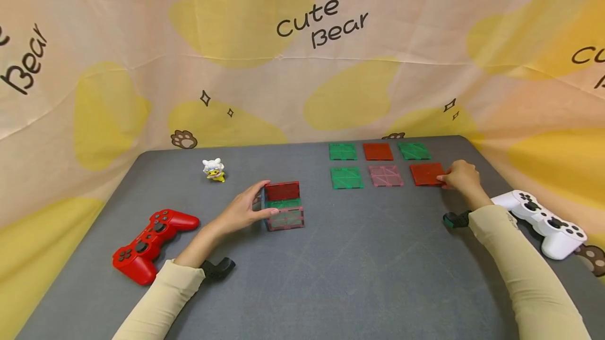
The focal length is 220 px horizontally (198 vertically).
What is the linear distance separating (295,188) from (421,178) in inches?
13.15

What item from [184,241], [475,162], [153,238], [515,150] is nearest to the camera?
[153,238]

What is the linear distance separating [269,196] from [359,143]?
1.112 feet

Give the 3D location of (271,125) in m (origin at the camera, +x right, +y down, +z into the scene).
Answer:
(-0.098, -0.141, 0.647)

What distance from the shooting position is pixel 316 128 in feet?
2.165

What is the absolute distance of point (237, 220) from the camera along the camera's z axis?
1.329 ft

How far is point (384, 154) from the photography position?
0.651m

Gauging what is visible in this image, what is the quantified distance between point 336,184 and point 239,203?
10.12 inches

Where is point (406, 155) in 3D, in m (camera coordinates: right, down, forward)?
(0.289, -0.044, 0.643)

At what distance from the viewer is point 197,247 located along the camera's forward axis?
36.9cm

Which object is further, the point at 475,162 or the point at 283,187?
the point at 475,162

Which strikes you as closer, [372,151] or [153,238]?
[153,238]

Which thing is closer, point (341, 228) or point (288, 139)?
point (341, 228)

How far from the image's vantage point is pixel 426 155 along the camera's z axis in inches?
25.26

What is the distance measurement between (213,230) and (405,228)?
0.393m

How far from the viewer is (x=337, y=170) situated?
612mm

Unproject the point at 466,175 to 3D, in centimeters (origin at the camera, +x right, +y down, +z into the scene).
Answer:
(33.3, 1.3, 46.2)

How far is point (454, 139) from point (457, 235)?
0.372 metres

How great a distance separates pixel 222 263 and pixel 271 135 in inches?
16.25

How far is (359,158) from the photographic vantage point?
64.4 centimetres

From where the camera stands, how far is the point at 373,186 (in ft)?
1.878

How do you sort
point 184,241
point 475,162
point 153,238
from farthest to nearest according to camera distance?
point 475,162 → point 184,241 → point 153,238

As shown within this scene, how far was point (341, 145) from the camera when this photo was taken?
688mm
